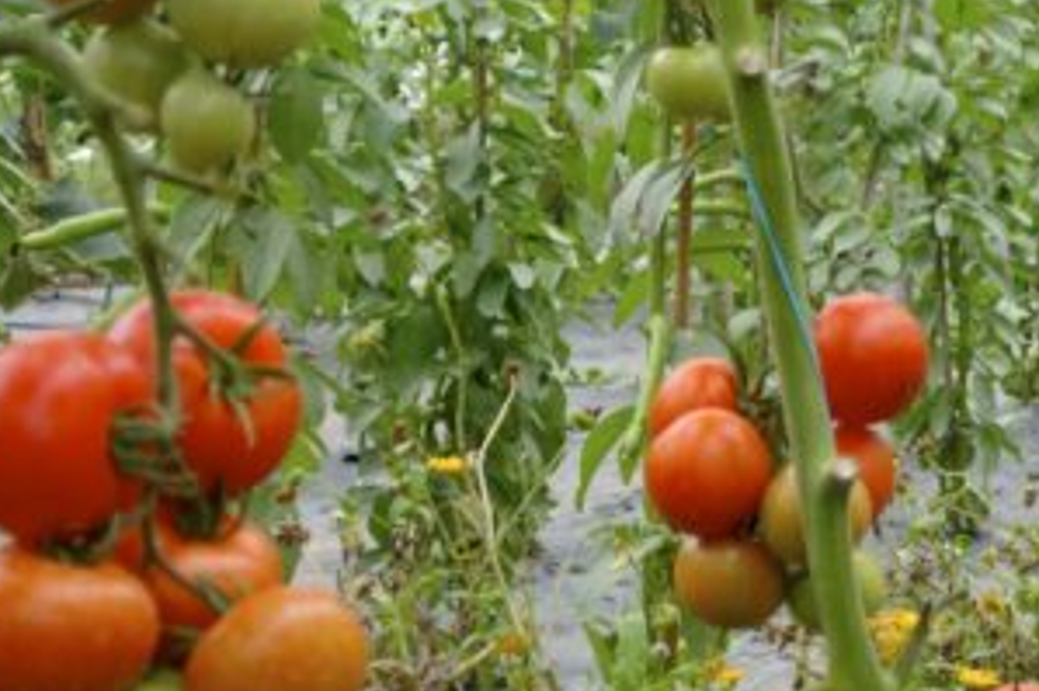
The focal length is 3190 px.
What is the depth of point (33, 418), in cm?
103.3
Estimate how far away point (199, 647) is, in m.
1.06
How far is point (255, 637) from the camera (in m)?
1.04
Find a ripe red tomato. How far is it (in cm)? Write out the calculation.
Location: (46, 435)
Endpoints: (19, 536), (74, 335)
Span in the image = √((74 − 19)² + (536 − 335)²) = 208 px
Actual span ≈ 6.8 cm
Depth = focal length × actual span ÷ span in the image = 3190 × 6.8 ÷ 208 = 104.3 cm
